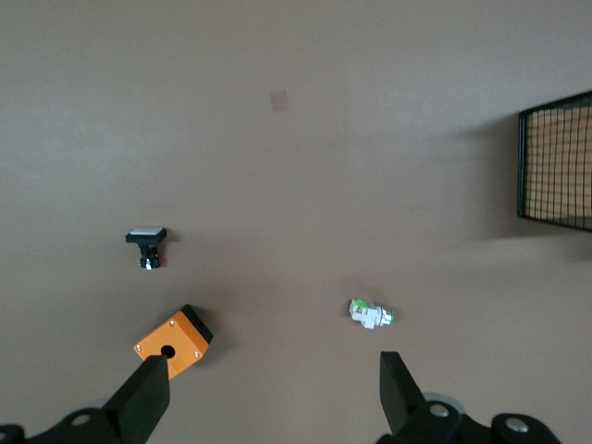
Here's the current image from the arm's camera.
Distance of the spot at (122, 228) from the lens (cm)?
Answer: 55.0 cm
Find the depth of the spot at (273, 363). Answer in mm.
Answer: 583 mm
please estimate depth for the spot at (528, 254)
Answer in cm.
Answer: 54.5 cm
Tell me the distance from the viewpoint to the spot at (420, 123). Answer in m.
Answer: 0.517 m
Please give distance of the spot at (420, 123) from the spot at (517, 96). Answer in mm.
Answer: 142 mm
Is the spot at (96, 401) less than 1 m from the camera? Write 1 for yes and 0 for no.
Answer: 1
